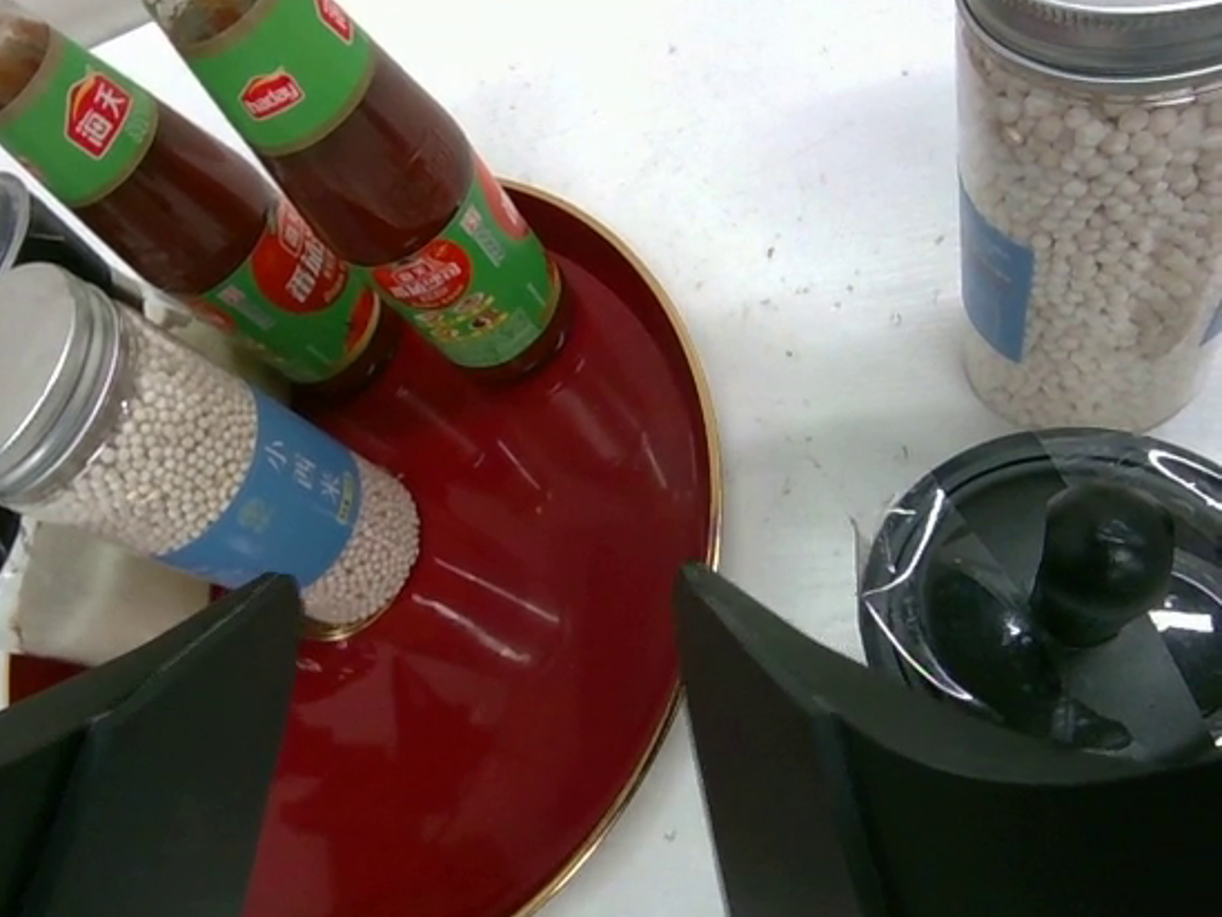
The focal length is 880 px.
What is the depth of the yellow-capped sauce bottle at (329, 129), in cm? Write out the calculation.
True size ≈ 4.3 cm
Edges: (274, 176), (400, 70)
Apparent size = √((400 - 274)² + (176 - 70)²) = 165 px
Depth = focal length × true size / apparent size = 880 × 4.3 / 165 = 22.9 cm
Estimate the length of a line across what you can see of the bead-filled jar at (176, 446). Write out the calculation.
True size ≈ 5.2 cm
Edges: (131, 547), (213, 366)
Apparent size = √((213 - 131)² + (547 - 366)²) = 199 px
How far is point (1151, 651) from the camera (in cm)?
12.4
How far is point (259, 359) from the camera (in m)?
0.338
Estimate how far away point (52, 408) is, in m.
0.192
